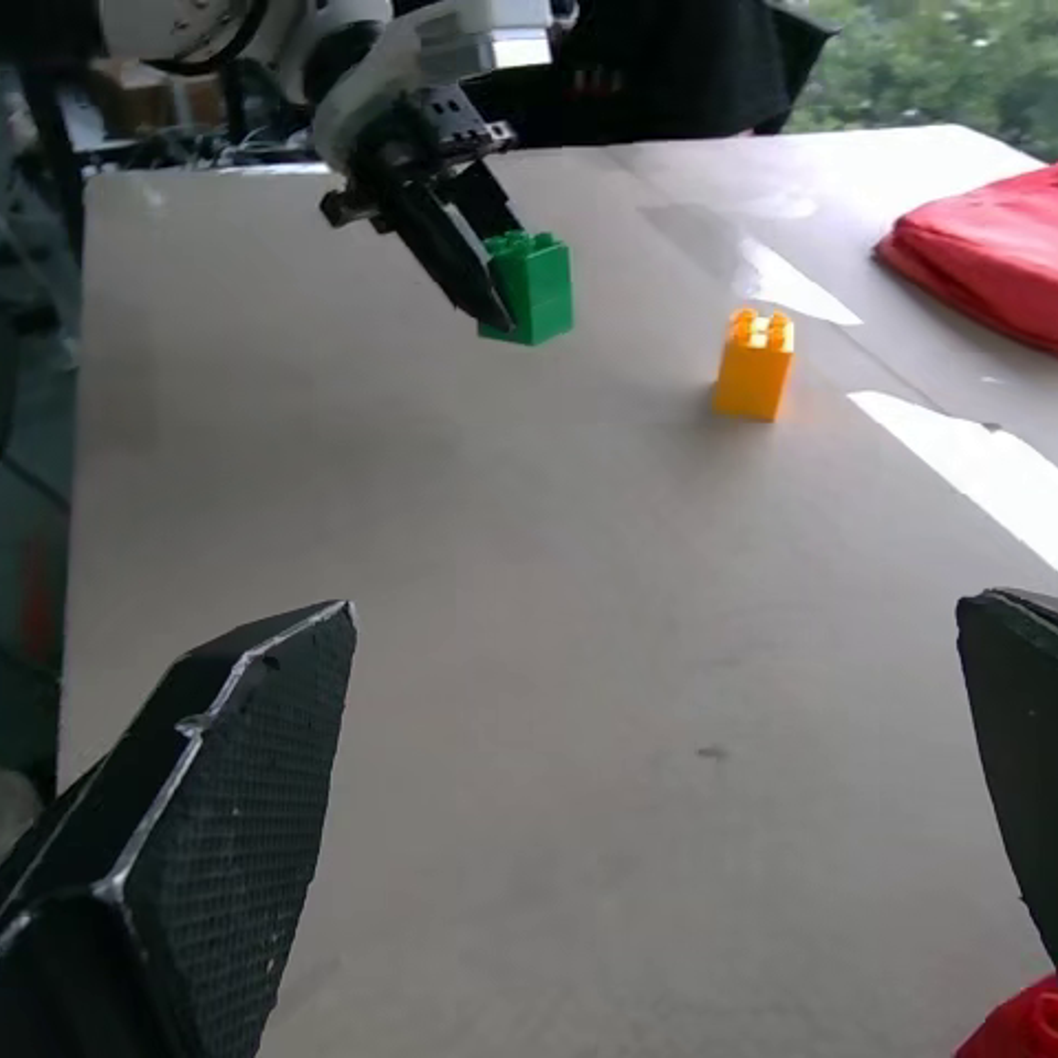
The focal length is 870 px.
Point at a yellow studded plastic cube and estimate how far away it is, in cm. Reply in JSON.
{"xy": [757, 362], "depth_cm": 39.4}
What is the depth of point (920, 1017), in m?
0.207
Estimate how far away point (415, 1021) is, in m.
0.199
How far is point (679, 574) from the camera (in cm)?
32.5
